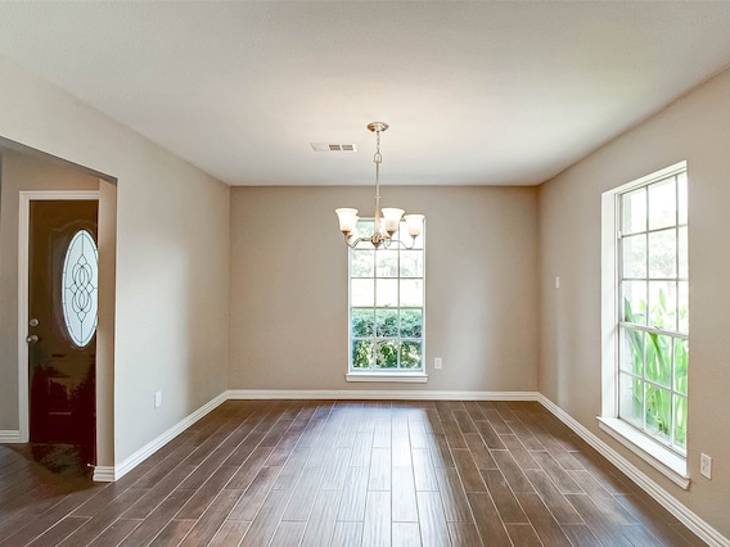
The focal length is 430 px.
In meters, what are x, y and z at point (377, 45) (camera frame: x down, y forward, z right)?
(-1.04, 1.96, 0.06)

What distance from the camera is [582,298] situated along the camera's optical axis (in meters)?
3.85

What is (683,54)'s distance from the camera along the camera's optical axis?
2021 mm

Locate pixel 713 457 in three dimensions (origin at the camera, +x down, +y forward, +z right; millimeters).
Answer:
(972, 2264, 1840)

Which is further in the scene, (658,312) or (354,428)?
(354,428)

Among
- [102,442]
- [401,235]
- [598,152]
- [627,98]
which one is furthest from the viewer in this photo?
[401,235]

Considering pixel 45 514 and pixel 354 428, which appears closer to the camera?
pixel 45 514

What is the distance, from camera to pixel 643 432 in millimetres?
3150

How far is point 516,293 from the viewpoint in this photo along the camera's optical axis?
5.01 m

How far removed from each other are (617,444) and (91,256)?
4505 mm

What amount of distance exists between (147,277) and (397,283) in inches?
108

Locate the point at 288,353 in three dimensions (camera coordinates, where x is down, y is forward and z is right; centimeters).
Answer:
(95, 507, -90)

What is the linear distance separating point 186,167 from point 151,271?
3.80 feet

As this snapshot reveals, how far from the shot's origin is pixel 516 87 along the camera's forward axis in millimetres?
2398

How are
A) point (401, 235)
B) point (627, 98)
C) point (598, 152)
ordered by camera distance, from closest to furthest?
point (627, 98) < point (598, 152) < point (401, 235)

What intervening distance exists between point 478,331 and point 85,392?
3953 mm

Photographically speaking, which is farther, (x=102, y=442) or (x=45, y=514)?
(x=102, y=442)

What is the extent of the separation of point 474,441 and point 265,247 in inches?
122

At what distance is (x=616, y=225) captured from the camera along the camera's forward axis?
348 centimetres

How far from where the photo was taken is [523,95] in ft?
8.20

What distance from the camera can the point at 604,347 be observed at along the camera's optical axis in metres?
3.48

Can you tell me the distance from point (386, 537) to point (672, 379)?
209 cm

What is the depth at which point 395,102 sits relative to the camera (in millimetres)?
2601
